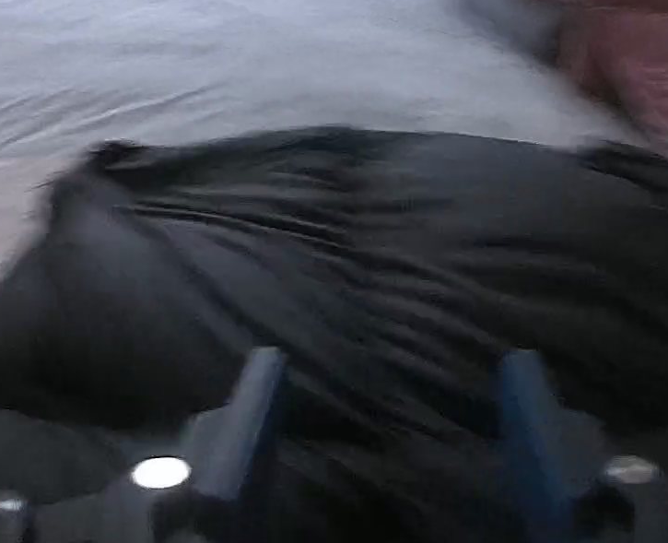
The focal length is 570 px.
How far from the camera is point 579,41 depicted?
1036 millimetres

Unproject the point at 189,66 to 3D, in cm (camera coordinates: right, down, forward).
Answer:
(-20.5, -27.8, 73.2)

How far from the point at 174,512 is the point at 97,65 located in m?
0.744

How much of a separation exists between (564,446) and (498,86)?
981mm

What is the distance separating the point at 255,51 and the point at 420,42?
1.229 ft

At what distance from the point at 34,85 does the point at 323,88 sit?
1.305 ft

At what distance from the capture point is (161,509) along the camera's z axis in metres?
0.071

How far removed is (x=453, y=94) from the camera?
869mm

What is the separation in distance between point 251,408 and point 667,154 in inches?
41.62

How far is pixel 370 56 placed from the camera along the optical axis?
91.3 cm

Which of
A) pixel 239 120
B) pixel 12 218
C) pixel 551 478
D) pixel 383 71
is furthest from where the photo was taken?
pixel 383 71

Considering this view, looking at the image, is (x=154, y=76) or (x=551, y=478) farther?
(x=154, y=76)

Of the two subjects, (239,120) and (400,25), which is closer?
(239,120)

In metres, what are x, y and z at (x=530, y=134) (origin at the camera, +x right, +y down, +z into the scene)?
(0.304, -0.213, 0.828)

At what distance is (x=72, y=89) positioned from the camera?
62.3 centimetres

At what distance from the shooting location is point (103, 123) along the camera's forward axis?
1.915 feet

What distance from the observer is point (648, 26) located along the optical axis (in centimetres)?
94.3

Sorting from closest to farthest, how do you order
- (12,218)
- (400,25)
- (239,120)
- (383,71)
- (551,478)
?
(551,478), (12,218), (239,120), (383,71), (400,25)

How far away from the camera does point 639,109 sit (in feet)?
3.160

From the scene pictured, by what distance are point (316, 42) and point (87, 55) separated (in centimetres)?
38.7

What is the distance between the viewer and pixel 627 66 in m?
0.948

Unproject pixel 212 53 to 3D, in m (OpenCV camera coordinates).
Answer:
(-0.184, -0.314, 0.779)

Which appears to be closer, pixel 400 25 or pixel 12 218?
pixel 12 218
